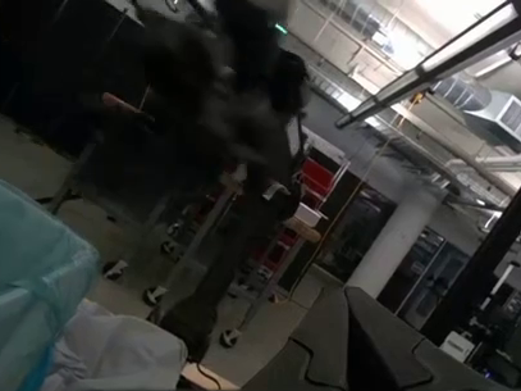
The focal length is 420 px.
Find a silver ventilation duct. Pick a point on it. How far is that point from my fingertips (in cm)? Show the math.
Where the fingertips would meet: at (349, 306), depth ≈ 11.0 cm
Silver ventilation duct: at (501, 119), depth ≈ 393.4 cm
Ahead = object depth - fingertip depth = 393.4 - 11.0 = 382.4 cm
Right of the fingertips ≈ 180.5 cm
Down from the fingertips ≈ -111.2 cm
Distance = √(ahead² + right² + down²) = √(382.4² + 180.5² + (-111.2)²) = 437.2 cm
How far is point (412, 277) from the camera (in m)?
5.036
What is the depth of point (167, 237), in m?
3.599
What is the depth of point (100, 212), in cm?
355.0
